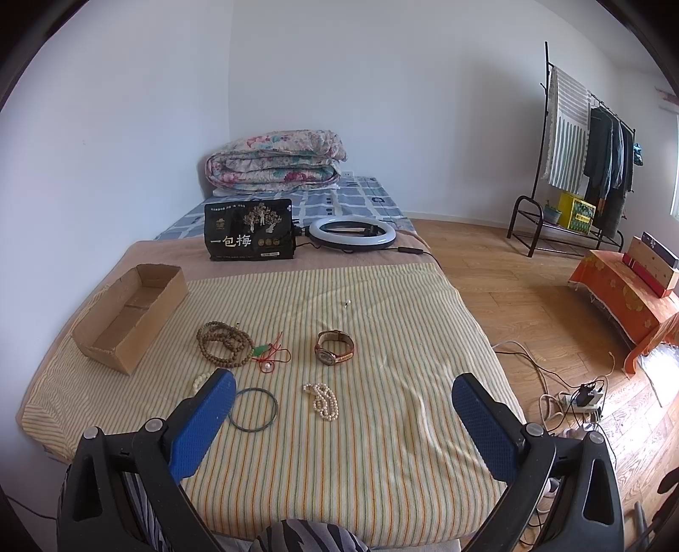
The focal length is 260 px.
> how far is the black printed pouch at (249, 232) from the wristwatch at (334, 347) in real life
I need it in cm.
38.0
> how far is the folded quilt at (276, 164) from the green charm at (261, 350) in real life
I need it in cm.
112.8
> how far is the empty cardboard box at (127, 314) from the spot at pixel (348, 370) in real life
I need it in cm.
48.8
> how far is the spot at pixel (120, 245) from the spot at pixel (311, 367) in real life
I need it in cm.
80.4
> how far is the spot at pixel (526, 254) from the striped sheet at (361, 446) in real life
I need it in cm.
186.5
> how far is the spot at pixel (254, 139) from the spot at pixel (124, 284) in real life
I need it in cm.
102.9
